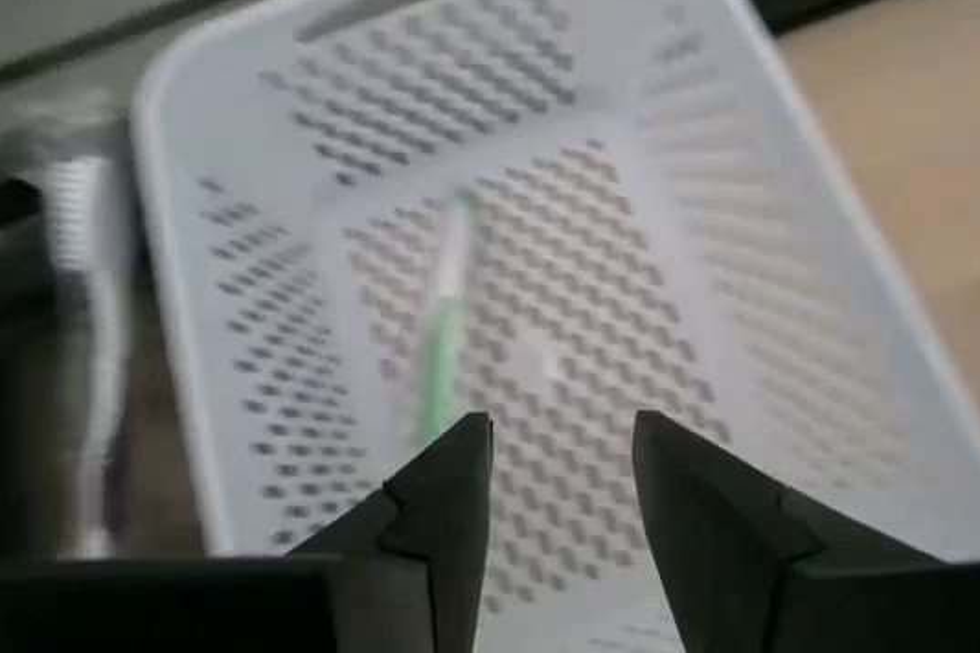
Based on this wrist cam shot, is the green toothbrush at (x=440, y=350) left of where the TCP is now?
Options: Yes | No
Yes
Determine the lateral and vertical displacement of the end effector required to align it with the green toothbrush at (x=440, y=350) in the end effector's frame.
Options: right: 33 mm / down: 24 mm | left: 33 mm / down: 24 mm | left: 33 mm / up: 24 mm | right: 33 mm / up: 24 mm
left: 33 mm / down: 24 mm
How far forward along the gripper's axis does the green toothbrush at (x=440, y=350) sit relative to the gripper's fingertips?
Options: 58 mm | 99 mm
99 mm
